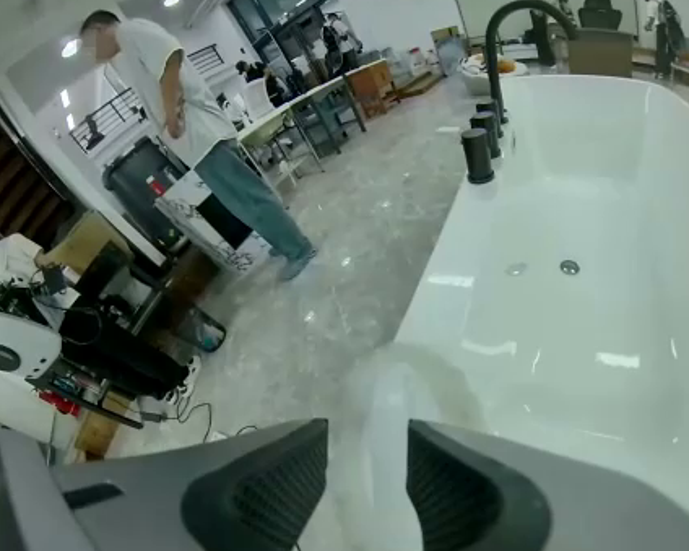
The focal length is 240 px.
Of the surface at column 454, row 247 and the surface at column 225, row 371, the one sitting further away is the surface at column 225, row 371.
Of the surface at column 368, row 216 and the person at column 192, row 129, the one sitting further away is the surface at column 368, row 216.
Of the surface at column 324, row 225 and the floor at column 327, row 312, the one sitting further away is the surface at column 324, row 225.
Of the surface at column 343, row 90 and the surface at column 207, row 350, the one sitting further away is the surface at column 343, row 90.
The camera sees the surface at column 447, row 106 at a depth of 2.57 metres.
